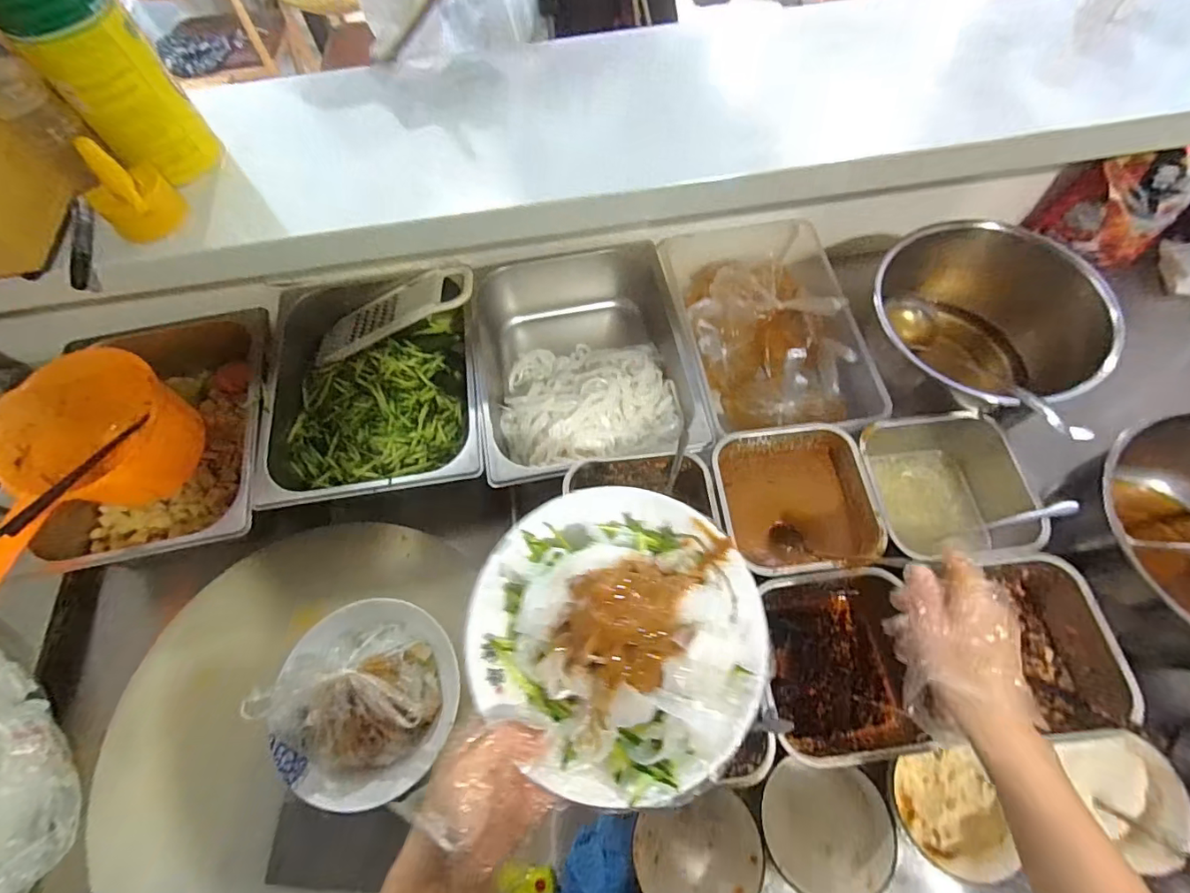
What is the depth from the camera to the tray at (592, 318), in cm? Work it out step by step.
Edge pixels: (479, 408), (698, 369)
True size across the view ≈ 29.6 cm
Size in pixels = √((698 − 479)² + (408 − 369)²) = 222 px
Focal length ≈ 530 px
Distance from the camera = focal length × true size / size in pixels = 530 × 29.6 / 222 = 70.7 cm
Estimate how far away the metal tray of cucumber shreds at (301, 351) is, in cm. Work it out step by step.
Edge pixels: (374, 279), (372, 494)
True size across the view ≈ 27.8 cm
Size in pixels = √((374 − 372)² + (494 − 279)²) = 215 px
Distance from the camera = focal length × true size / size in pixels = 530 × 27.8 / 215 = 68.5 cm
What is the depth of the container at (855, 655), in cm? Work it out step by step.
Edge pixels: (822, 572), (857, 766)
True size across the view ≈ 19.3 cm
Size in pixels = √((857 − 822)² + (766 − 572)²) = 197 px
Distance from the camera = focal length × true size / size in pixels = 530 × 19.3 / 197 = 51.9 cm
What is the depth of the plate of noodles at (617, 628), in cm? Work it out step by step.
Edge pixels: (617, 487), (617, 809)
True size across the view ≈ 20.3 cm
Size in pixels = 809 − 487 = 322 px
Distance from the camera = focal length × true size / size in pixels = 530 × 20.3 / 322 = 33.4 cm
